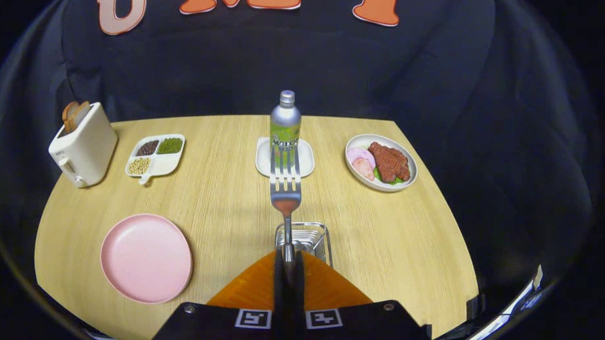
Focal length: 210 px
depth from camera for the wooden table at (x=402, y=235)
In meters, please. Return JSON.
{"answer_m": 0.378}

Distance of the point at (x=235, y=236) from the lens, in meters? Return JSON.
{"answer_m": 0.353}

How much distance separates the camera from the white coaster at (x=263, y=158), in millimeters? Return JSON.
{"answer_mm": 496}

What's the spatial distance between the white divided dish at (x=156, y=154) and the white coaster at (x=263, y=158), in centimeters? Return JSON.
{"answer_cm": 28.2}

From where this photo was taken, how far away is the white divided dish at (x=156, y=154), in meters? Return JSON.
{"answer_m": 0.452}

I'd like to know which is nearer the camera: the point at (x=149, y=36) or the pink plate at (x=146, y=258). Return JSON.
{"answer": "pink plate at (x=146, y=258)"}

